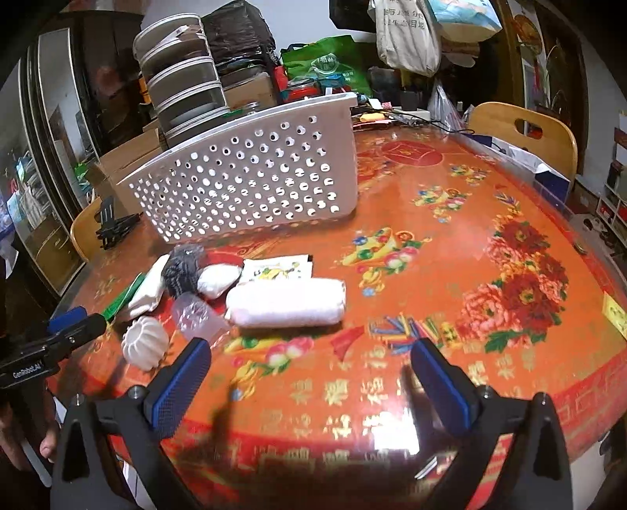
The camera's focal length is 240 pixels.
Does the surface at (223, 249) sit beyond the 13 centimeters mark from the camera?
=> Yes
How long would a straight line from the surface at (368, 373) to the small white pouch near (217, 281) be?
=> From the surface at (368, 373) to the small white pouch near (217, 281) it is 13.6 centimeters.
How far are the rolled white towel near (286, 301) and the point near (278, 269) from each other?
=> The Euclidean distance from the rolled white towel near (286, 301) to the point near (278, 269) measures 5.7 centimeters.
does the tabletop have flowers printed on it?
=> Yes, several colourful flowers.
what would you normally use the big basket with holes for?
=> Holding laundry or household items.
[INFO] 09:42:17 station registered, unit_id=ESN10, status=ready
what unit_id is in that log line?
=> The unit_id is ESN10.
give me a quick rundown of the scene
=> A cluttered round table has an orange-red floral cover, with a large perforated plastic basket towards the back and a rolled white cloth and small items in front of it. Bags, boxes and stacked containers are piled behind, and there are wooden chairs around the table. Black gripper jaws with blue pads reach in from the bottom.
